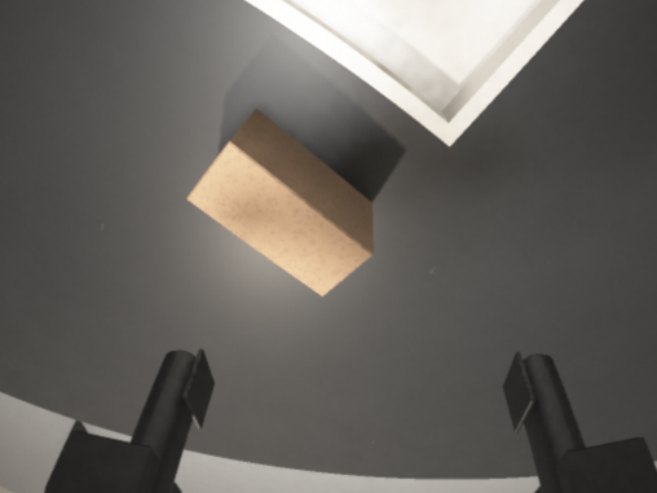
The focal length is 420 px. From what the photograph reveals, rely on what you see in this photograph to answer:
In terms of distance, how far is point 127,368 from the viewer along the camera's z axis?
341 mm

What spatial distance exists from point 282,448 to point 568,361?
283 mm

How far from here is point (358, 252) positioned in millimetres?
190

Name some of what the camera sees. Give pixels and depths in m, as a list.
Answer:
- box (287, 205): 0.178 m

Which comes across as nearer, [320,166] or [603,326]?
[320,166]

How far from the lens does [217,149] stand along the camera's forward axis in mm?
217

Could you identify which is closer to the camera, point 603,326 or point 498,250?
point 498,250

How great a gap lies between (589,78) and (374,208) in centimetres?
13.7

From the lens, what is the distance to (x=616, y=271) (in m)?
0.242

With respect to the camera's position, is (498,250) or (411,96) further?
(498,250)

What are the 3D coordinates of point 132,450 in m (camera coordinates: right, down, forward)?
(-0.041, 0.043, 0.076)

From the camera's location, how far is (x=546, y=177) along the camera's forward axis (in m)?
0.210

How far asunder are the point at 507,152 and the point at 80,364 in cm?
39.7

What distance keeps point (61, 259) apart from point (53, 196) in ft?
0.183

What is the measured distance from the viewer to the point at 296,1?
169 mm

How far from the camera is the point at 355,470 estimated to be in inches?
16.33

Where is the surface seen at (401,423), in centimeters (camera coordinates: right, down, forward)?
(6.5, 15.9, 35.3)

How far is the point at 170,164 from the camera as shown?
8.83 inches
